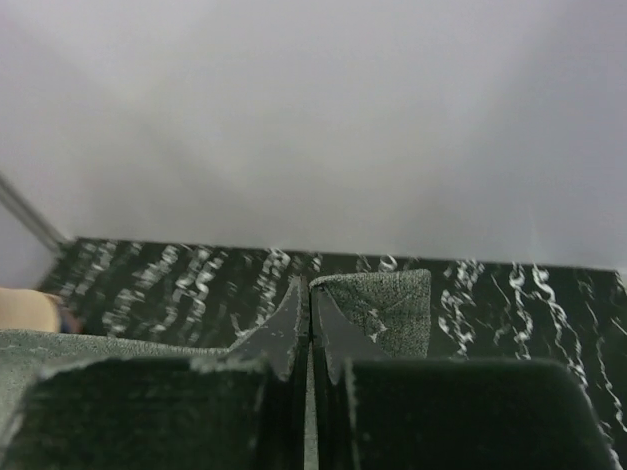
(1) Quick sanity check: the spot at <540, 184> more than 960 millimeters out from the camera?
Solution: No.
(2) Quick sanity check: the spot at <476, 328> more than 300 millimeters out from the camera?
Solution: Yes.
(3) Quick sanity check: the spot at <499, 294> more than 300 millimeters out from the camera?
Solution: Yes.
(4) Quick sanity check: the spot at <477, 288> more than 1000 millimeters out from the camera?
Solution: No.
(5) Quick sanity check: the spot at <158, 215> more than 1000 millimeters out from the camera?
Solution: No.
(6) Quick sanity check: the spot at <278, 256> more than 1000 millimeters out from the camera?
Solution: No.
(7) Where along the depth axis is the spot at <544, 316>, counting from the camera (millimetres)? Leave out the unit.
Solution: 605
